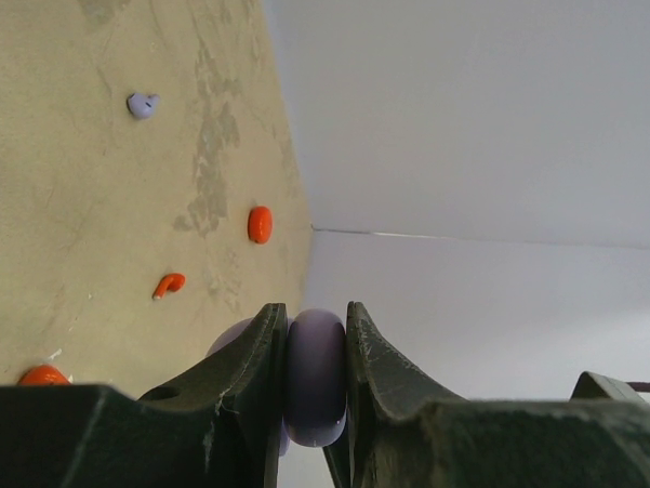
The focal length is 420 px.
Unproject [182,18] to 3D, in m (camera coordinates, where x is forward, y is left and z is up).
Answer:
(0.334, 0.113, 0.179)

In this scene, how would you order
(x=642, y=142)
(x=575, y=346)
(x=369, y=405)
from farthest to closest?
(x=575, y=346) → (x=642, y=142) → (x=369, y=405)

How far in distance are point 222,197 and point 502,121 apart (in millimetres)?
489

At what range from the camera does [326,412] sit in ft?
0.39

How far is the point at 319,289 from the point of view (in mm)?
965

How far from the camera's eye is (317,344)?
124mm

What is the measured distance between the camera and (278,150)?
2.136 feet

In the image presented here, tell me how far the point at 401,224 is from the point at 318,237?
20.5cm

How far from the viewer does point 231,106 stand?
1.477ft

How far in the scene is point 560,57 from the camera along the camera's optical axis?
1.859 ft

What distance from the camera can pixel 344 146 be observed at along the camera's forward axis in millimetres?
776

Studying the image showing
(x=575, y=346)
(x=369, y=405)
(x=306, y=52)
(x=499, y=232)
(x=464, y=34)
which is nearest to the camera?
(x=369, y=405)

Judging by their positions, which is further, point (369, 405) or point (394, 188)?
point (394, 188)

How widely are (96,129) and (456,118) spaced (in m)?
0.58

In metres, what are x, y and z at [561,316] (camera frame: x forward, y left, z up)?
(0.895, -0.517, -0.158)

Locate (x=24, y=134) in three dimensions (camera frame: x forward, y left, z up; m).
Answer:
(0.199, 0.141, 0.051)

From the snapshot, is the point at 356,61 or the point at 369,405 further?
the point at 356,61

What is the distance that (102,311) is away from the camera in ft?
0.86

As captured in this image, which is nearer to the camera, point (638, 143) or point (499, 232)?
point (638, 143)

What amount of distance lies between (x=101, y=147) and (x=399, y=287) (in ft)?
2.56

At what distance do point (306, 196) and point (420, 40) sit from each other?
0.41 m

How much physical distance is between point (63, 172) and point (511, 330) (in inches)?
34.65

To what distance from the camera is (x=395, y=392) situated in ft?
0.24
